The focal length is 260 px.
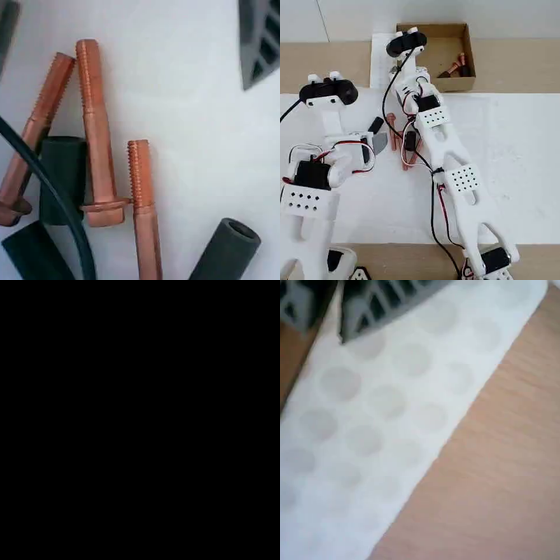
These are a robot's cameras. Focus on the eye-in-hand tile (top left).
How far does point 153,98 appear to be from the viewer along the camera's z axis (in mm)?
147

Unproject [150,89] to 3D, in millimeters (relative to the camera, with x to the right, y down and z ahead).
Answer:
(6, -28, 147)

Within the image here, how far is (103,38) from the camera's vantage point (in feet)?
0.475

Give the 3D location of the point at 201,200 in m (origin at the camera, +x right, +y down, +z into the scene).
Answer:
(0.035, 0.034, 0.149)

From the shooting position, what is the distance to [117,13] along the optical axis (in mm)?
146

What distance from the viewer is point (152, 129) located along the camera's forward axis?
0.481 ft

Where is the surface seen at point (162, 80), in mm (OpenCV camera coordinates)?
(12, -33, 147)

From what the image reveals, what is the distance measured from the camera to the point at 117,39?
14.5 cm

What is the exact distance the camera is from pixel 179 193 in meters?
0.148

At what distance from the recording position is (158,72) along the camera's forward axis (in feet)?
0.481

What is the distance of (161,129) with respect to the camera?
14.7 centimetres

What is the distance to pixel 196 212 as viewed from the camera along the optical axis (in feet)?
0.490
